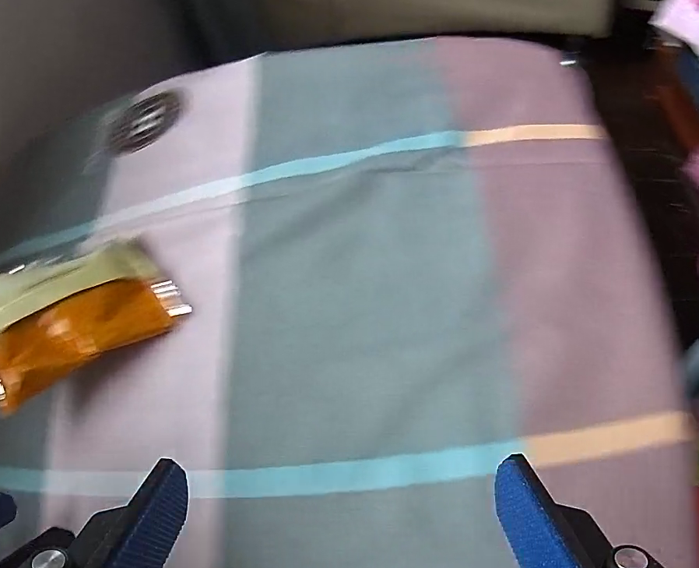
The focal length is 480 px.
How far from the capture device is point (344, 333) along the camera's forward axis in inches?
10.10

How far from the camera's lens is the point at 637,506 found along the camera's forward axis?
0.18m

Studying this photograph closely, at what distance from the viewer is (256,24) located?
3.147ft

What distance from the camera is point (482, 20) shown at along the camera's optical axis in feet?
3.08

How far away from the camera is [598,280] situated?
243 mm

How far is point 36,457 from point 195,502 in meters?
0.13

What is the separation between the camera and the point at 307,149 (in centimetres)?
33.3

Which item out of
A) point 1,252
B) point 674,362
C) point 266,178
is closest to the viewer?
point 674,362

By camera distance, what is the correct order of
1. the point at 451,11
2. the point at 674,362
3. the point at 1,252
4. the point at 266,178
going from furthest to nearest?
the point at 451,11
the point at 1,252
the point at 266,178
the point at 674,362

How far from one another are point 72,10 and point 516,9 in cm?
89.0

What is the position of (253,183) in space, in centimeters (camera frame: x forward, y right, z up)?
(32.7, -6.7, 7.1)

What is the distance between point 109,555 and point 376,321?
0.20 m

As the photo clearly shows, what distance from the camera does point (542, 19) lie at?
91.9 centimetres

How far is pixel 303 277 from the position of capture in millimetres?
280

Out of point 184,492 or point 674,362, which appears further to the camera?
point 674,362

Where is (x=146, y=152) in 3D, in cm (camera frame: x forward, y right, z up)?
(37.8, -17.3, 11.7)

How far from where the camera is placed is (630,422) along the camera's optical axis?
203 mm

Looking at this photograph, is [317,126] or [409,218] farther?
[317,126]

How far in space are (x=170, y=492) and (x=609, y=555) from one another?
0.10 metres

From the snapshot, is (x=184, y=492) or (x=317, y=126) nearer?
(x=184, y=492)

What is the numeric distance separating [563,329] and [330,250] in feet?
0.46

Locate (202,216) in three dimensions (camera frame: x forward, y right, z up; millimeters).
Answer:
(322, -102, 48)

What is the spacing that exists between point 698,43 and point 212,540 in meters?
0.78
